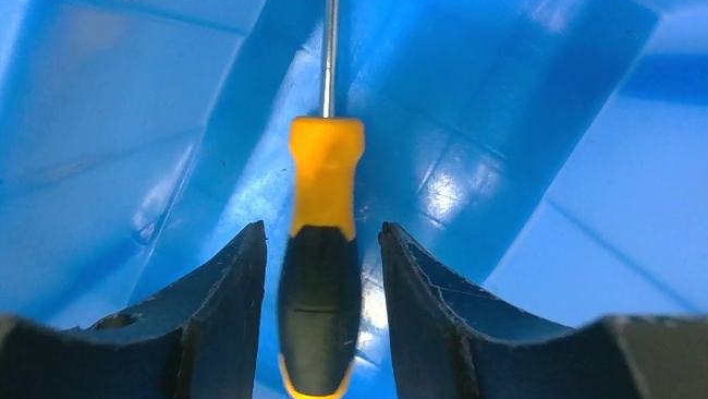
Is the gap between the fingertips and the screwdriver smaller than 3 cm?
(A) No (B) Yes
B
